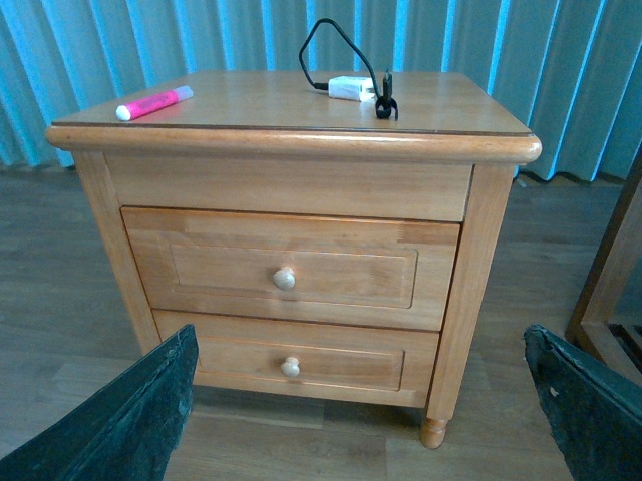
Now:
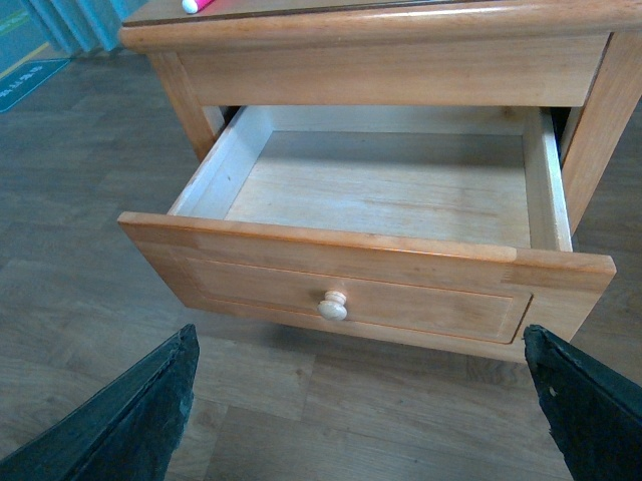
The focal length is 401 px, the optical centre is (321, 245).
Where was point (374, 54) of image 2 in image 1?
[289, 167]
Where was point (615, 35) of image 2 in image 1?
[476, 166]
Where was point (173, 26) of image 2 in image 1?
[103, 129]
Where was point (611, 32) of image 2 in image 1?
[473, 164]
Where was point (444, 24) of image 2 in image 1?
[347, 147]
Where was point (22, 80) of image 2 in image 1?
out of view
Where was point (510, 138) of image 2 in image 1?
hidden
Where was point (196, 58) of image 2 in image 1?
[121, 159]
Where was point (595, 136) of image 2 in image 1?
[476, 247]
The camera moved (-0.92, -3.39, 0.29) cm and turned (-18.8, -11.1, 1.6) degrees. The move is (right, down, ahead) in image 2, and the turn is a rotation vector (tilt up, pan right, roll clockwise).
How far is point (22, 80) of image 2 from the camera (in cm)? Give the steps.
In image 1: out of view, so can't triangulate
Estimated depth ~ 172.6 cm
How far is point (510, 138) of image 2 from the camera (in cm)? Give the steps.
In image 1: hidden, so can't triangulate
Estimated depth ~ 48.1 cm
